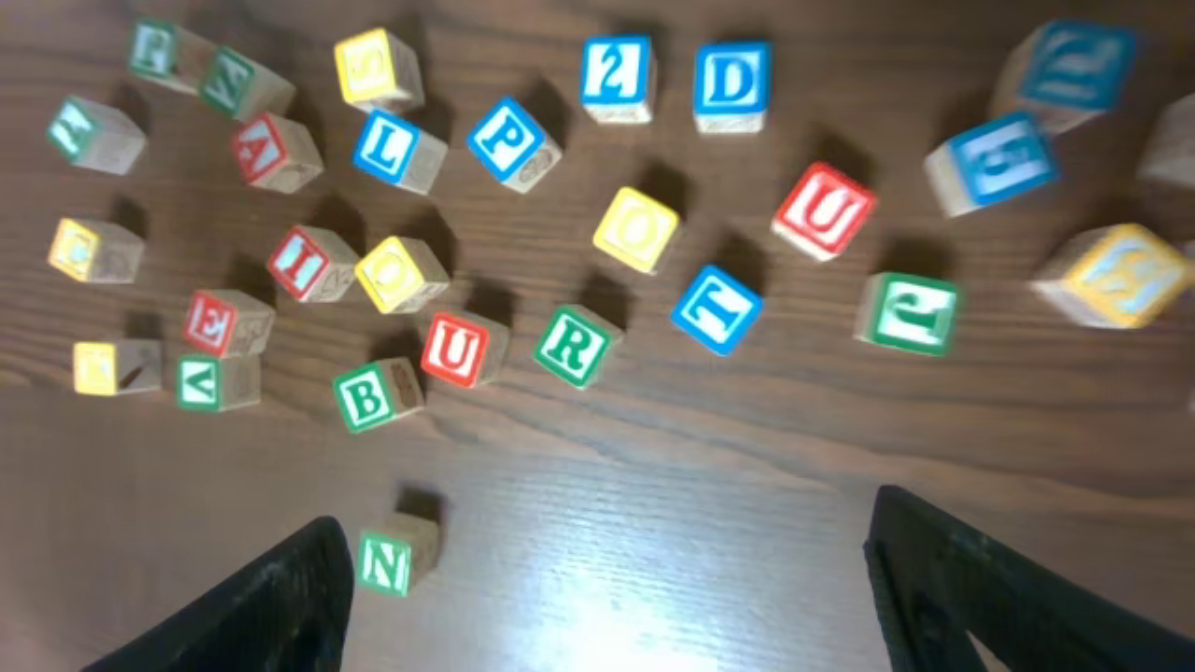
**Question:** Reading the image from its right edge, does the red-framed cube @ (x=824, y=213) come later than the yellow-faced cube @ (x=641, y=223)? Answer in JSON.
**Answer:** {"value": "no"}

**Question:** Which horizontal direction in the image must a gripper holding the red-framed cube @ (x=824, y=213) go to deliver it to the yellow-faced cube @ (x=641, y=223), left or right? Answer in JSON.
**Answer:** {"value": "left"}

